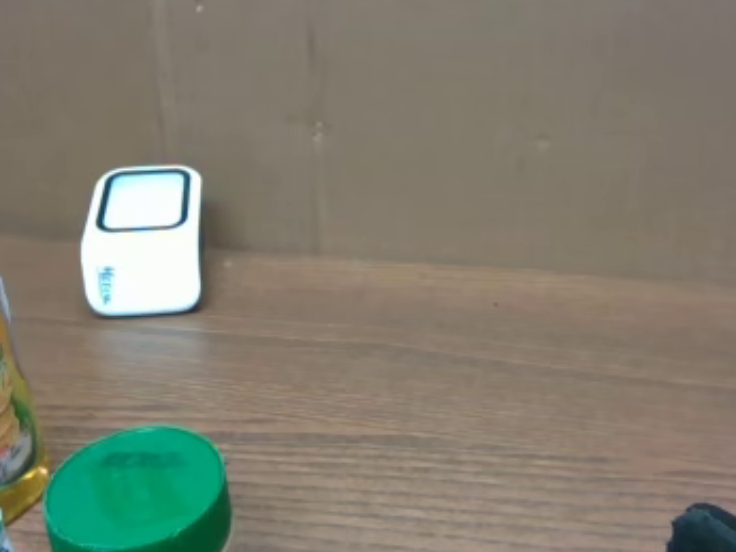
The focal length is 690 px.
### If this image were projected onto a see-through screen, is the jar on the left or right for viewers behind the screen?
right

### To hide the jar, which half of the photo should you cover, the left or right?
left

